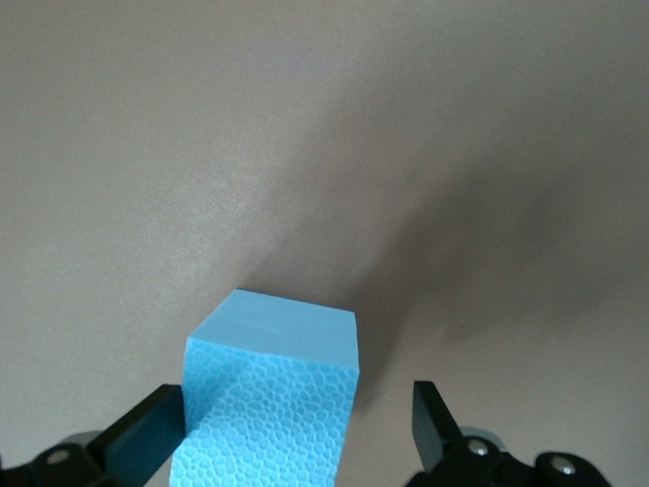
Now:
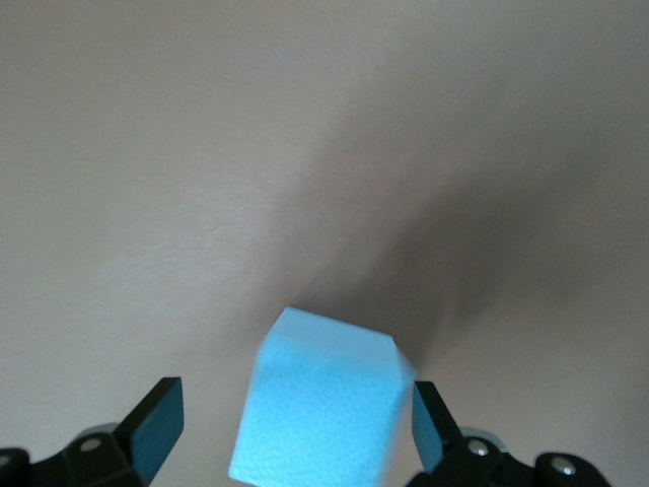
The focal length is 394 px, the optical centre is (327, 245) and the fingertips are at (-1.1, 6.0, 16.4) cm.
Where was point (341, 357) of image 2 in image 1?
[287, 340]
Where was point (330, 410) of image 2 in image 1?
[277, 402]
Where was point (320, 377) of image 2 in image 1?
[262, 365]
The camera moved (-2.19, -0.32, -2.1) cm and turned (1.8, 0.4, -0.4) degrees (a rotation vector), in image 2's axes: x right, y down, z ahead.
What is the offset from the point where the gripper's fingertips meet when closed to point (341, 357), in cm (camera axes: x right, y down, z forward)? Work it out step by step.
In image 1: (287, 340)
Lens distortion: small
Without the rotation = (287, 340) rotated by (-1.8, -0.4, 0.4) degrees = (283, 353)
Disparity in x = 283 - 341 = -58 px
Pixels from centre = 283 - 327 = -44 px
Depth = (focal length * move right - pixels from centre * move ahead) / disparity = (394 * (-2.19) - (-44) * (-2.1)) / (-58) = (-862.86 - 92.4) / (-58) = -955.26 / (-58) = 16.5 cm
Right of the camera = (x - centre x) * depth / focal length = (341 - 327) * 16.5 / 394 = 0.6 cm
Down from the camera = (y - centre y) * depth / focal length = (357 - 245) * 16.5 / 394 = 4.7 cm
From the fingertips = (right, down, depth) - fingertips = (0.6, 4.7, 16.5) - (-1.1, 6.0, 16.4) = (1.7, -1.3, 0.1) cm
Would the fingertips close on that exact spot? maybe
